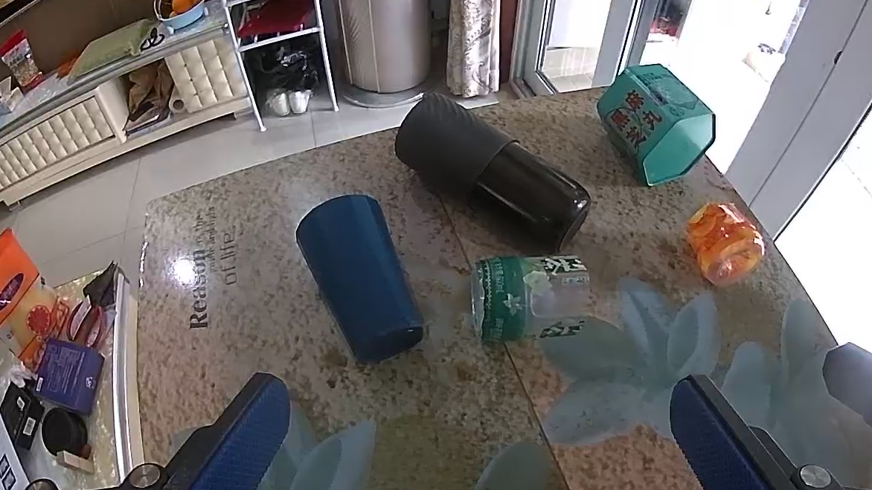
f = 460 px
If the arm adds an item to the left end of the row formed by the dark blue cup @ (345,241) and the orange jar @ (725,241), which one does it go next to, the dark blue cup @ (345,241) or the orange jar @ (725,241)?
A: the orange jar
B: the dark blue cup

B

Which direction, left or right, would you tug the orange jar @ (725,241) to get it nearer the middle of the image?
A: right
B: left

B

Measuring distance in pixels from the image's bottom edge, which of the orange jar @ (725,241) or the black cylindrical mug @ (465,157) is farther?
A: the orange jar
B: the black cylindrical mug

B

